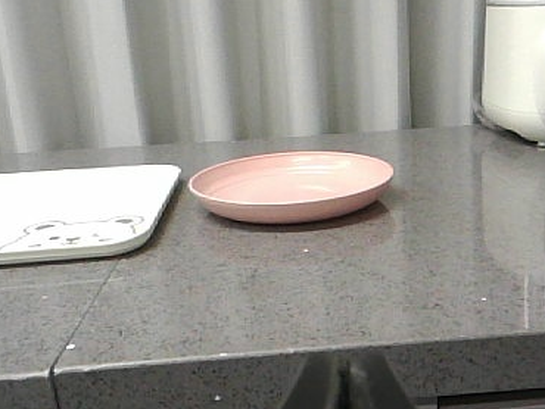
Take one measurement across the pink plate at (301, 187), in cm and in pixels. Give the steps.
True size: about 18.8 cm
Opposite edges: (189, 187), (385, 187)
Size in the image = 385 - 189 = 196 px
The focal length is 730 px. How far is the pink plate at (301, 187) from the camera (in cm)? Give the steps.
Distance from the camera = focal length * true size / size in the image = 730 * 18.8 / 196 = 70.0 cm
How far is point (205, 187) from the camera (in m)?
0.721
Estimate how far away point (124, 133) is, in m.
1.038
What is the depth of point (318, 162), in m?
0.792
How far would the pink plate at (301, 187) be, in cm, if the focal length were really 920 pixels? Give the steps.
Distance from the camera = focal length * true size / size in the image = 920 * 18.8 / 196 = 88.2 cm
